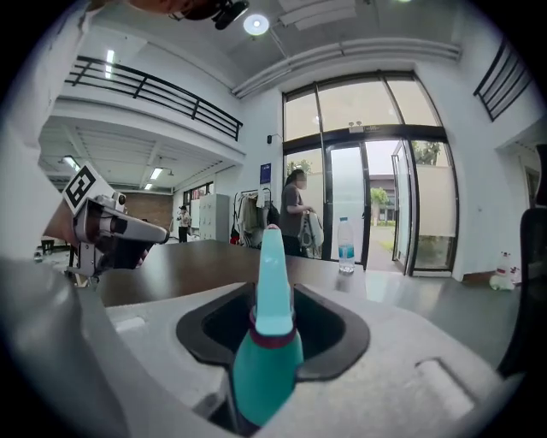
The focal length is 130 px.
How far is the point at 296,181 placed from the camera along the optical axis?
1.512m

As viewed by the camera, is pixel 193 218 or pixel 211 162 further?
pixel 193 218

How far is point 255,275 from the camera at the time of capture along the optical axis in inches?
17.97

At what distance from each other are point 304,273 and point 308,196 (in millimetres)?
2260

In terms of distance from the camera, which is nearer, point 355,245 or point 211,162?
point 355,245

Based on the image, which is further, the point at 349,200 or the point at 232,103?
the point at 232,103

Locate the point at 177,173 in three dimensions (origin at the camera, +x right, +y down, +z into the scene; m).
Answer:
(-3.465, -1.697, 3.812)

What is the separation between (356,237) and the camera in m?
2.081

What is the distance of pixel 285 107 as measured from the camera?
2.709 meters

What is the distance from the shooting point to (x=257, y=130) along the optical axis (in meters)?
2.822

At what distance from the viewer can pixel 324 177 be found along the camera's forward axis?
2.304 m

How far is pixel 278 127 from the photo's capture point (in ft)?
8.439

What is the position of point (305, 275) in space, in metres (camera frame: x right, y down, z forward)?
(0.113, 0.205, 0.459)

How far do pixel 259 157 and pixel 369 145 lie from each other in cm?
231.2

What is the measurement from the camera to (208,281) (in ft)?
1.247

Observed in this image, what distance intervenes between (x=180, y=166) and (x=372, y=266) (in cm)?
555.7

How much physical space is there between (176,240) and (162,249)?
5869 mm
